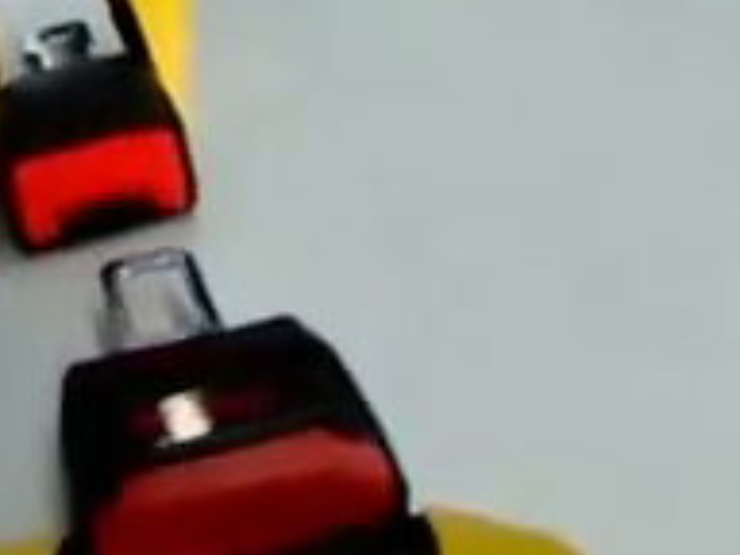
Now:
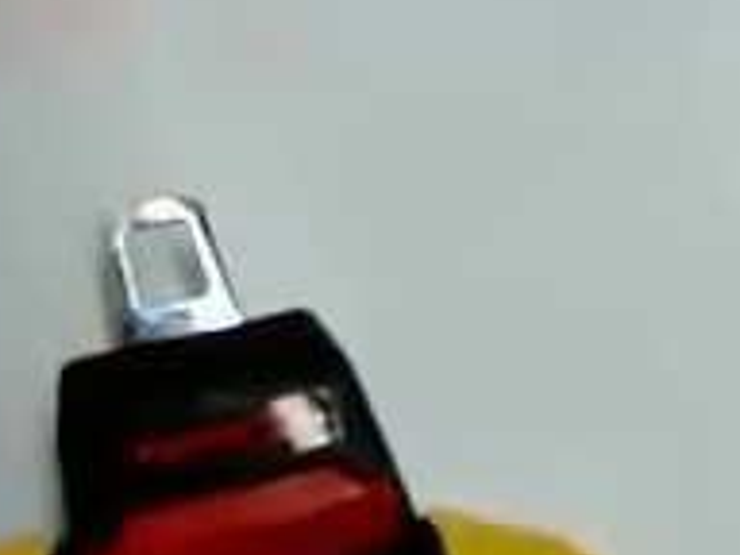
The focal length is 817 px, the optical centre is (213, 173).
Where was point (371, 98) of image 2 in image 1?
[537, 435]
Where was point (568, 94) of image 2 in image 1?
out of view
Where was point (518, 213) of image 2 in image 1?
out of view
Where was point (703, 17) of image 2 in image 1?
out of view
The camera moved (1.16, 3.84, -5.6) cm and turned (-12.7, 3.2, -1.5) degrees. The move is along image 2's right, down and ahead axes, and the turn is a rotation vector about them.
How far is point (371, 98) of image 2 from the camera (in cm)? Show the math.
Match in image 1: (537, 435)
Lens distortion: too large to triangulate
Depth ~ 20.9 cm
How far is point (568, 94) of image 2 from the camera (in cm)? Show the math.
Match in image 1: out of view, so can't triangulate
Depth ~ 20.7 cm
